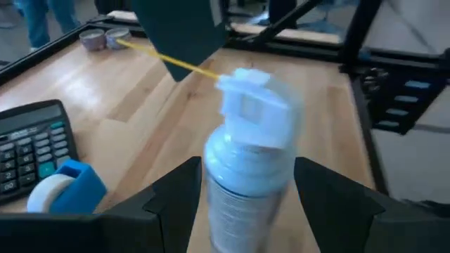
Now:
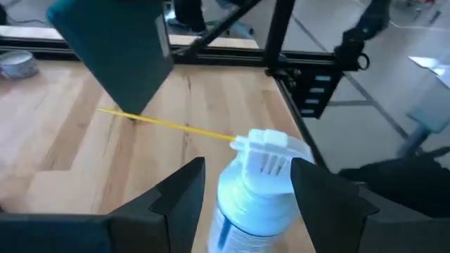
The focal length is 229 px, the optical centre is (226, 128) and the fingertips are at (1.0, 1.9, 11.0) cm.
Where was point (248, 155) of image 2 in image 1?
[228, 95]
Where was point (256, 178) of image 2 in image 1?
[236, 125]
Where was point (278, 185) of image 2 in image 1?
[262, 137]
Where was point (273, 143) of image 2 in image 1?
[252, 81]
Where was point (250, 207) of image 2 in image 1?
[236, 163]
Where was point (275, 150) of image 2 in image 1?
[253, 89]
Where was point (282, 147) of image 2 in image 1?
[260, 86]
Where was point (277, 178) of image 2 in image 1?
[259, 127]
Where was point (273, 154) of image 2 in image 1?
[251, 94]
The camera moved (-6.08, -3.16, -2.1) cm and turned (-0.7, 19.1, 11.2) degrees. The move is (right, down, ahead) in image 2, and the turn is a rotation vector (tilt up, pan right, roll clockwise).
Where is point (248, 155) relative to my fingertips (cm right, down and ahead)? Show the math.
Same point in image 1: (228, 95)
Lens distortion: small
Corrected for the turn = (228, 95) rotated by (0.7, -19.1, -11.2) degrees = (142, 98)
Parallax in x = 142 - 248 = -106 px
Pixels from centre = 142 - 226 = -84 px
Depth = (focal length * move right - pixels from centre * move ahead) / parallax = (229 * (-6.08) - (-84) * (-2.1)) / (-106) = (-1392.32 - 176.4) / (-106) = -1568.72 / (-106) = 14.8 cm
Right of the camera = (x - centre x) * depth / focal length = (248 - 226) * 14.8 / 229 = 1.4 cm
Down from the camera = (y - centre y) * depth / focal length = (155 - 128) * 14.8 / 229 = 1.7 cm
From the fingertips = (right, down, depth) - fingertips = (1.4, 1.7, 14.8) - (1.0, 1.9, 11.0) = (0.4, -0.2, 3.8) cm
Would closing now pinch that exact spot? no
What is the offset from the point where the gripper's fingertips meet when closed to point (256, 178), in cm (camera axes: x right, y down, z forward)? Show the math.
Same point in image 1: (236, 125)
Lens distortion: small
Corrected for the turn = (236, 125) rotated by (0.7, -19.1, -11.2) degrees = (157, 128)
Parallax in x = 157 - 256 = -99 px
Pixels from centre = 157 - 226 = -69 px
Depth = (focal length * move right - pixels from centre * move ahead) / parallax = (229 * (-6.08) - (-69) * (-2.1)) / (-99) = (-1392.32 - 144.9) / (-99) = -1537.22 / (-99) = 15.5 cm
Right of the camera = (x - centre x) * depth / focal length = (256 - 226) * 15.5 / 229 = 2.0 cm
Down from the camera = (y - centre y) * depth / focal length = (178 - 128) * 15.5 / 229 = 3.4 cm
From the fingertips = (right, down, depth) - fingertips = (2.0, 3.4, 15.5) - (1.0, 1.9, 11.0) = (1.0, 1.5, 4.5) cm
Would closing now pinch that exact spot? no
